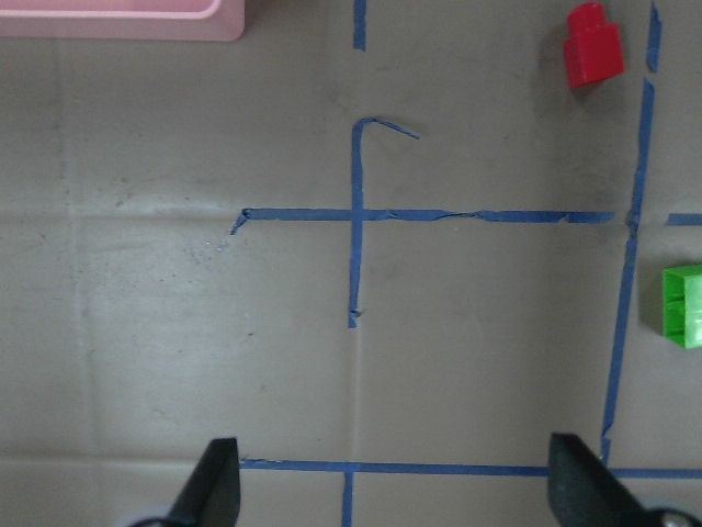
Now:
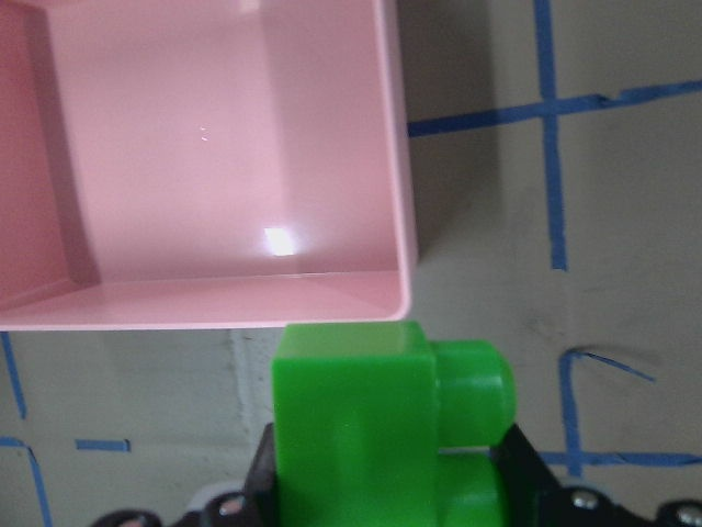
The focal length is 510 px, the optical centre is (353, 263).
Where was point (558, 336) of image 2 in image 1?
[354, 108]
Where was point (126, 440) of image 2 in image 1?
out of view
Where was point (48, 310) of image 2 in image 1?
out of view
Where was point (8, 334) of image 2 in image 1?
out of view
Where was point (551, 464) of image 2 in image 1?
[339, 220]
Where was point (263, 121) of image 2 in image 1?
out of view
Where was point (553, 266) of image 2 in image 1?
[354, 45]
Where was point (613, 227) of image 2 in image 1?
[401, 17]
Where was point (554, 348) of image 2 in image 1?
[349, 118]
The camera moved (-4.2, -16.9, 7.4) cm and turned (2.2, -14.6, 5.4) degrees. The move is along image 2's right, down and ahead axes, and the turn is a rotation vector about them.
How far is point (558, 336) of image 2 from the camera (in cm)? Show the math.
Same point in image 1: (354, 108)
Lens distortion: small
Corrected for the turn = (354, 108) rotated by (-2.2, 14.6, -5.4) degrees = (472, 119)
Shift in y = 119 - 336 = -217 px
Pixels from centre = 119 - 263 = -144 px
Depth = (focal length * move down - pixels from centre * move ahead) / shift = (510 * (-16.9) - (-144) * 7.4) / (-217) = (-8619 - (-1065.6)) / (-217) = -7553.4 / (-217) = 34.8 cm
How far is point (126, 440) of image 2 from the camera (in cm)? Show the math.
Same point in image 1: out of view, so can't triangulate
Depth ≈ 45.9 cm
